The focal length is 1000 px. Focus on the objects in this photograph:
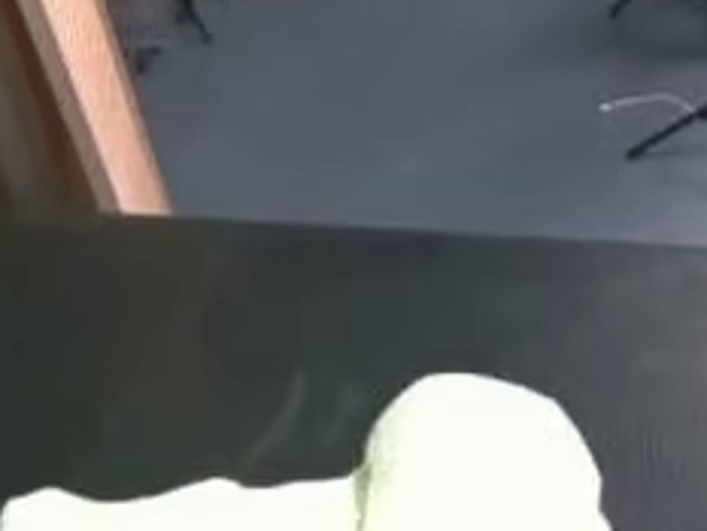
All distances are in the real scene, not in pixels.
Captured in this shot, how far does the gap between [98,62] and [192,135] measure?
1.470 m

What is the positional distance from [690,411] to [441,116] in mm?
2288

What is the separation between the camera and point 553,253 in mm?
350

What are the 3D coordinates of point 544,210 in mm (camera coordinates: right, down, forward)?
(392, -111, 2037)

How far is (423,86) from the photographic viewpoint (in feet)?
8.888

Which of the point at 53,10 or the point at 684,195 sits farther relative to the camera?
the point at 684,195

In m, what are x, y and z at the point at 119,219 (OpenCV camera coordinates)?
(-0.088, -0.016, 0.420)

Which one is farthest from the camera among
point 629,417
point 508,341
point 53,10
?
point 53,10

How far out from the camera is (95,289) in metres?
0.376

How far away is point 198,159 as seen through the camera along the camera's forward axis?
2.483 metres

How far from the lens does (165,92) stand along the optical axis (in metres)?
2.878

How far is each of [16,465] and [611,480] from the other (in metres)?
0.167

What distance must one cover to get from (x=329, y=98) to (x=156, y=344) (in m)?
2.406

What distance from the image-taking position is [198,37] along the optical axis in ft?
10.640

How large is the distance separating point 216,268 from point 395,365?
0.310 ft

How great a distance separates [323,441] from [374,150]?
2.148m

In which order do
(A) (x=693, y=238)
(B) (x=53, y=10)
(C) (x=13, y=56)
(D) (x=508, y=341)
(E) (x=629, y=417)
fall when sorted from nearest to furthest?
(E) (x=629, y=417) → (D) (x=508, y=341) → (B) (x=53, y=10) → (C) (x=13, y=56) → (A) (x=693, y=238)

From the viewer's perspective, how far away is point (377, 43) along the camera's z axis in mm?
3025

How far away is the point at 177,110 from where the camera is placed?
9.061 ft

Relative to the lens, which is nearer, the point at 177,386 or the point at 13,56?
the point at 177,386

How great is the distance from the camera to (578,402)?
0.281 meters

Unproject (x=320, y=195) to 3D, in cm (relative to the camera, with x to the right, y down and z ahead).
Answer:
(-6.1, -14.5, 224.6)

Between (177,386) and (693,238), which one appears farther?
(693,238)
